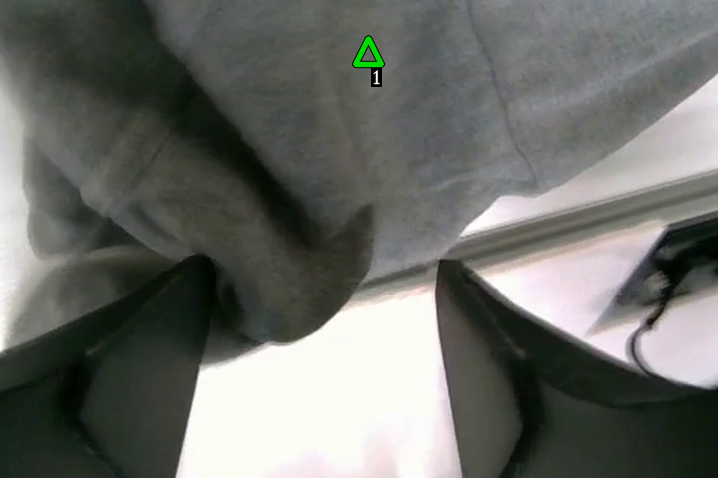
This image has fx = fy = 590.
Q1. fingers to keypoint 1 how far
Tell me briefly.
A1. Approximately 6.0cm.

